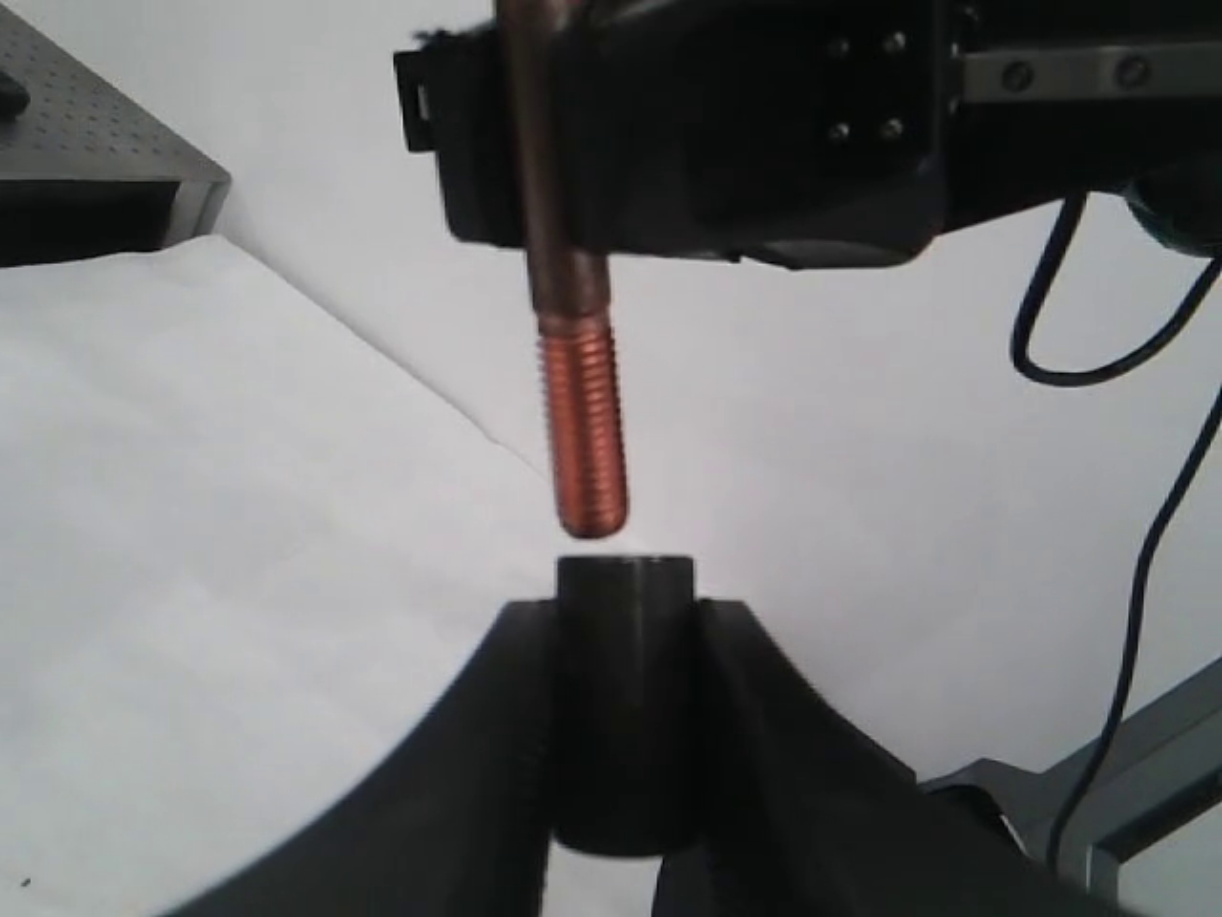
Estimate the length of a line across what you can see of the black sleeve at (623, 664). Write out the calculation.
Physical size ≈ 3.2 cm
Edges: (619, 856), (626, 556)
Size in the image = √((626 − 619)² + (856 − 556)²) = 300 px
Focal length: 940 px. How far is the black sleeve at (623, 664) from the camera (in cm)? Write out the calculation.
Depth = focal length × physical size / size in the image = 940 × 3.2 / 300 = 10.0 cm
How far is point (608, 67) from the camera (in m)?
0.11
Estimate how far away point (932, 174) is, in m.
0.12
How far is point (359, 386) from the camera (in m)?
0.79
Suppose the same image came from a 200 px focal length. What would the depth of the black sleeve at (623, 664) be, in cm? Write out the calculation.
Depth = focal length × physical size / size in the image = 200 × 3.2 / 300 = 2.1 cm
